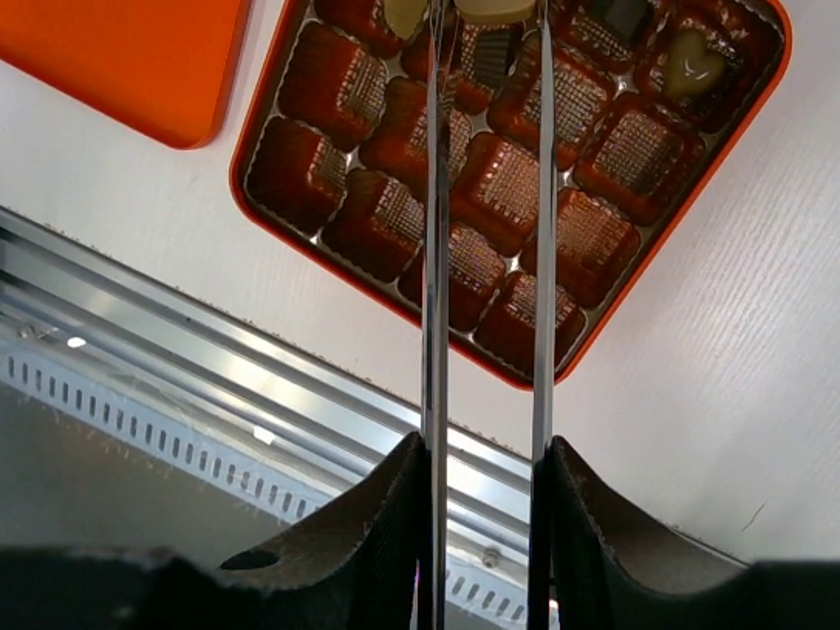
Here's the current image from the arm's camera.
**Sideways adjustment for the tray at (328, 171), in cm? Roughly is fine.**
9 cm left.

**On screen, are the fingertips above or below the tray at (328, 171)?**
Below.

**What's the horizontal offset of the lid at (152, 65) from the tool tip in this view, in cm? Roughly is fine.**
18 cm left.

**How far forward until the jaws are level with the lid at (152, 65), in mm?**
About 249 mm.

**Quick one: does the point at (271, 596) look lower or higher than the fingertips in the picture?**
Lower.

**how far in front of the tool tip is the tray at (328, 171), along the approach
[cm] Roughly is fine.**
About 20 cm.

